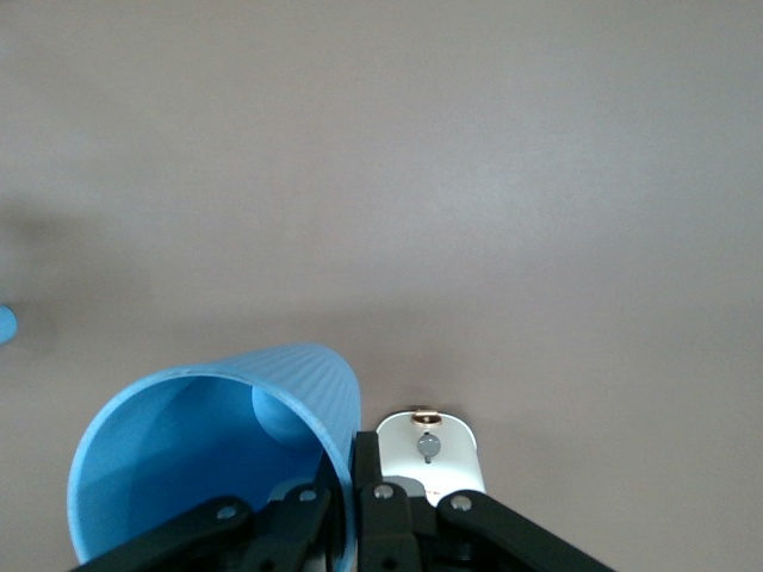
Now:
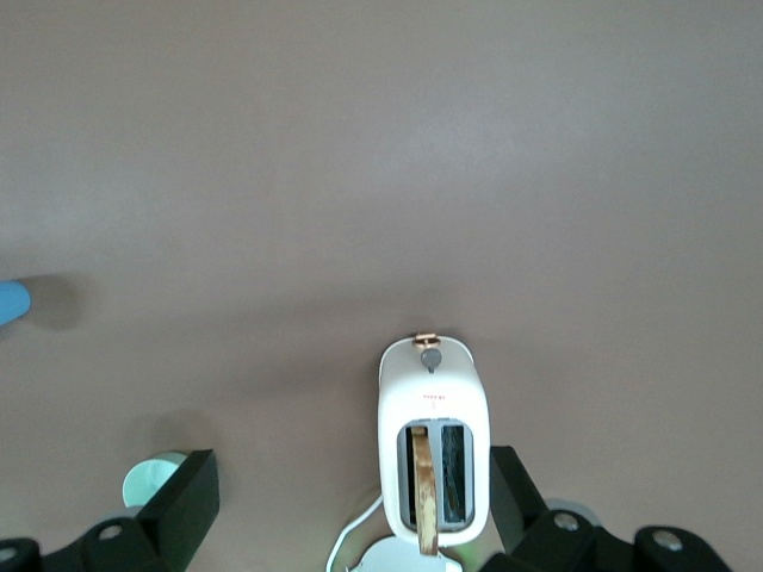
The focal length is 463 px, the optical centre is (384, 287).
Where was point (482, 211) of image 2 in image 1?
[499, 283]
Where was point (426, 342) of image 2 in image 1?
[426, 421]
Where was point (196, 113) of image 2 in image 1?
[210, 153]
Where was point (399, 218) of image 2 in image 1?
[410, 282]
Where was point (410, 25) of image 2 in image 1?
[441, 85]
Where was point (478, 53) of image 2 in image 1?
[510, 119]
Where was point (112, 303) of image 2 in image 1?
[100, 338]
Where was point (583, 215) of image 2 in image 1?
[608, 298]
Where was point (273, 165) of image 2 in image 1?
[283, 213]
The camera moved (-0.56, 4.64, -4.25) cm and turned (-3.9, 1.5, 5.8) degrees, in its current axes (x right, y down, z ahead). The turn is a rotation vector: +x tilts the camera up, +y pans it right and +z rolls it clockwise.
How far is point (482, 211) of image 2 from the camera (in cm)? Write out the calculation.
Same point in image 1: (499, 283)
Lens distortion: small
With the camera's turn undone = (499, 283) rotated by (3.9, -1.5, -5.8) degrees = (484, 241)
Shift in y = 241 - 211 = 30 px
Pixels from centre = 241 - 287 = -46 px
Depth = (focal length · move down - pixels from centre · move ahead) / shift = (463 · 4.64 - (-46) · (-4.25)) / 30 = (2148.32 - 195.5) / 30 = 1952.82 / 30 = 65.1 cm
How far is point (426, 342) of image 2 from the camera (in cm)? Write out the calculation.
Same point in image 1: (426, 421)
Lens distortion: small
With the camera's turn undone = (426, 421) rotated by (3.9, -1.5, -5.8) degrees = (425, 383)
Shift in y = 383 - 342 = 41 px
Pixels from centre = 383 - 287 = 96 px
Depth = (focal length · move down - pixels from centre · move ahead) / shift = (463 · 4.64 - 96 · (-4.25)) / 41 = (2148.32 - (-408)) / 41 = 2556.32 / 41 = 62.3 cm
